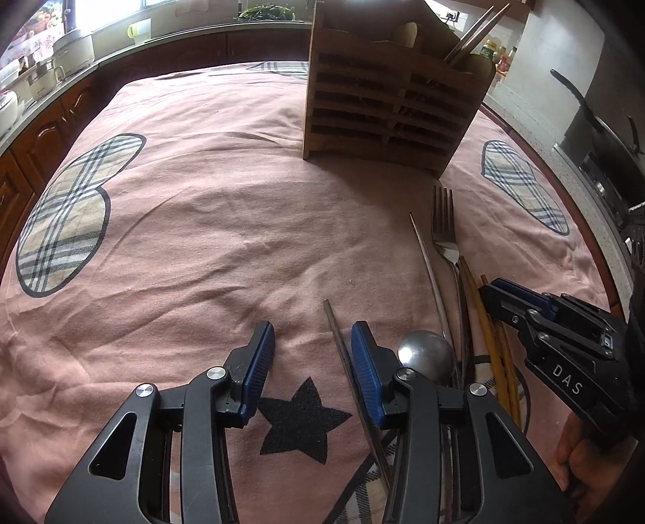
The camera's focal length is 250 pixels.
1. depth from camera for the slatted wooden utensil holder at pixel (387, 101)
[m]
0.153m.
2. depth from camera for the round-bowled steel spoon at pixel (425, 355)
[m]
0.120m.
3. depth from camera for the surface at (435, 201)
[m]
0.192m.
